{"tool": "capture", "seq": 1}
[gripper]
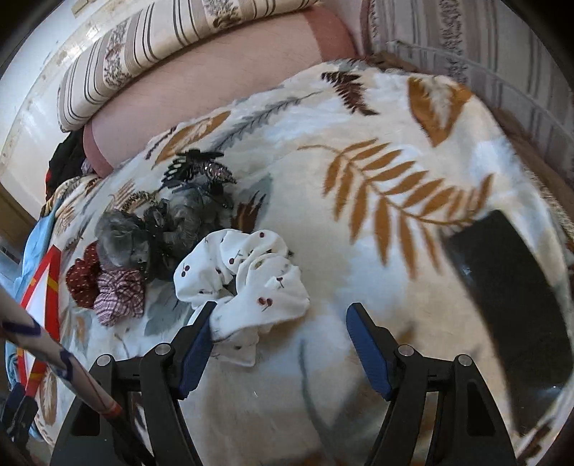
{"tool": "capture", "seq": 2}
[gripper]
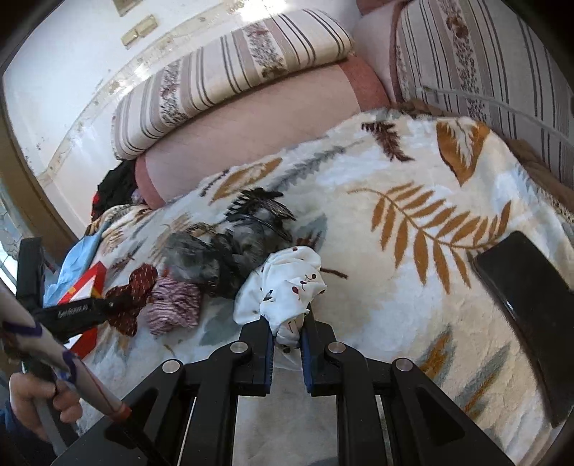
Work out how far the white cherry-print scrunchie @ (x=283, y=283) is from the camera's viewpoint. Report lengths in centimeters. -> approx. 10.9 centimetres
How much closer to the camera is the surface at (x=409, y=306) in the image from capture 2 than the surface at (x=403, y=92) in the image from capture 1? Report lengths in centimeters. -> 9.2 centimetres
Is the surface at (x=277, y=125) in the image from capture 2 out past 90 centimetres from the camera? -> no
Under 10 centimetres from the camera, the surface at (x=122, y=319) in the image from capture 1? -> no
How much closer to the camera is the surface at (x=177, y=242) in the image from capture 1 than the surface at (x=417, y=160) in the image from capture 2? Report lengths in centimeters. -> 9.7 centimetres
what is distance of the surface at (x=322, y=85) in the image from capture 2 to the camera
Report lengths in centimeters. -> approx. 43.6 centimetres
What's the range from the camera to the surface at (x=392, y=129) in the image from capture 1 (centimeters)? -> approx. 19.4 centimetres
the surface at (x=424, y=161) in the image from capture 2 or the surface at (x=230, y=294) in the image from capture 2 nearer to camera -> the surface at (x=230, y=294) in the image from capture 2
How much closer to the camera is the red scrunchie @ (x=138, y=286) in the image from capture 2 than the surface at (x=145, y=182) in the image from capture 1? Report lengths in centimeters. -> 7.1 centimetres
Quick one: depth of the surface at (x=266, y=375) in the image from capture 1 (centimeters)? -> approx. 11.3 centimetres
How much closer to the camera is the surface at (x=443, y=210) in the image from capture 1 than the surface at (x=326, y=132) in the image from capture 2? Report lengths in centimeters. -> 34.0 centimetres
